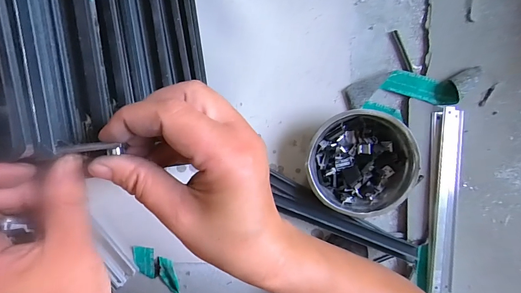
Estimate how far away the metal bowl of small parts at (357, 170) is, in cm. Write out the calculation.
Edges: (306, 163), (421, 163)
Physical size ≈ 20.5 cm
Apparent size = 421 - 306 = 115 px
Focal length ≈ 310 px
Depth = focal length * physical size / apparent size = 310 * 20.5 / 115 = 55.3 cm
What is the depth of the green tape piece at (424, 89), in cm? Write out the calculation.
Edges: (382, 84), (459, 99)
Physical size ≈ 13.9 cm
Apparent size = sqrt((459 - 382)^2 + (99 - 84)^2) = 78 px
Depth = focal length * physical size / apparent size = 310 * 13.9 / 78 = 55.2 cm
